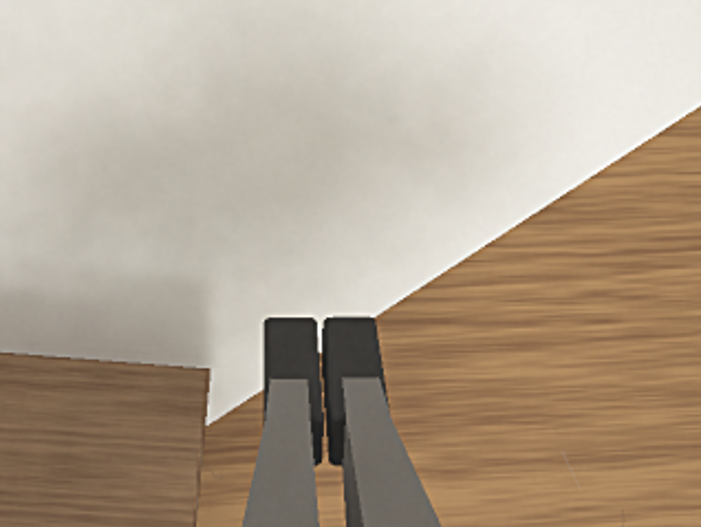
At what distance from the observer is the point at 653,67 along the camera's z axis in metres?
0.269

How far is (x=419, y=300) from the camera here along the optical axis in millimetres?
252

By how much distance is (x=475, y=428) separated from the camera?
0.821 ft

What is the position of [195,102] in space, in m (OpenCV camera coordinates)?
(-0.044, -0.045, 0.250)

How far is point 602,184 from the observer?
263 millimetres

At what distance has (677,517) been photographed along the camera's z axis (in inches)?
10.03

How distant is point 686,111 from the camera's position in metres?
0.269

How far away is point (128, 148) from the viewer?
24.6 cm

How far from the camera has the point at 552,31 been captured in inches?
10.49

